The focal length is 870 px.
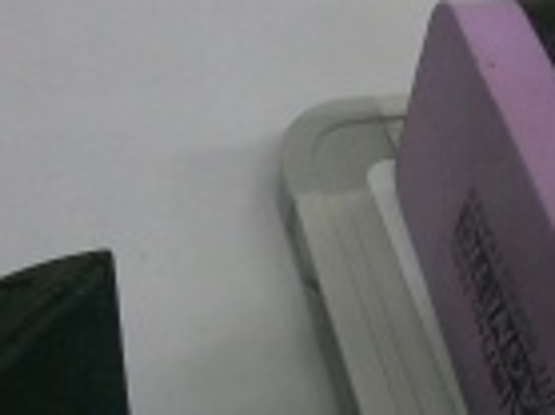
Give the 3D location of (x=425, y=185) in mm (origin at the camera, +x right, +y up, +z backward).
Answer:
(28, 4, -163)

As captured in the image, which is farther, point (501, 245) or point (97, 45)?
point (97, 45)

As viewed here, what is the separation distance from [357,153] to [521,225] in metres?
0.066

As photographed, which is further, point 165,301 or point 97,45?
point 97,45

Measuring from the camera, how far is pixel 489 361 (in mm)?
139

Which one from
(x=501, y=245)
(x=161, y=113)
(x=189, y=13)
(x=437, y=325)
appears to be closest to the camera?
(x=501, y=245)

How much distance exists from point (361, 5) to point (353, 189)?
7.5 cm

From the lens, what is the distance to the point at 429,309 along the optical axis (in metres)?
0.164

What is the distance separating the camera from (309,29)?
22.9 cm

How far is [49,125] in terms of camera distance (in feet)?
0.665

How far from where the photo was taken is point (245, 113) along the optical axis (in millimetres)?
208

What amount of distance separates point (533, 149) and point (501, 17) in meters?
0.030

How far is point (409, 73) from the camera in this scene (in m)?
0.220

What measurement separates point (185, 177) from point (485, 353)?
8.3 cm

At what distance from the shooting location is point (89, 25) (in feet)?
0.736

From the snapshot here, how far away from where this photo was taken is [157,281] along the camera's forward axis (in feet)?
0.584

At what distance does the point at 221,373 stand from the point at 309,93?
0.078m

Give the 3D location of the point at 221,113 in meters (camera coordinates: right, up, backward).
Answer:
(-0.012, 0.021, -0.208)

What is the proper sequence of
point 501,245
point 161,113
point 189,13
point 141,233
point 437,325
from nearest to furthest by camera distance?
point 501,245
point 437,325
point 141,233
point 161,113
point 189,13

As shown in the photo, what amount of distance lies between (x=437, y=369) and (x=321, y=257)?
32 mm

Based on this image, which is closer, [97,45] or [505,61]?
[505,61]

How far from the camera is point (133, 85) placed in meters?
0.212

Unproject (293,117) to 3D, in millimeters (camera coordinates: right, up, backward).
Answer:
(5, 21, -209)
